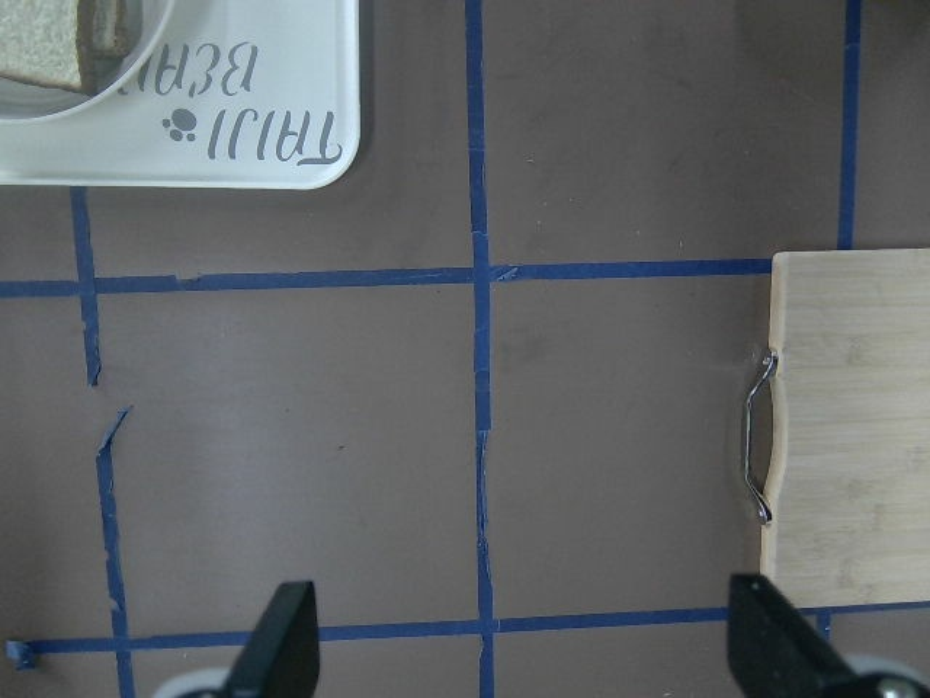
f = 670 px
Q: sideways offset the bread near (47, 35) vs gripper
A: 24.3 cm to the left, more or less.
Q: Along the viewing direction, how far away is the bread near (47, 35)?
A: It's about 36.5 cm away.
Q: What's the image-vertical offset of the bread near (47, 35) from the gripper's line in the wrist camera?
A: Moving 21.0 cm up aligns it.
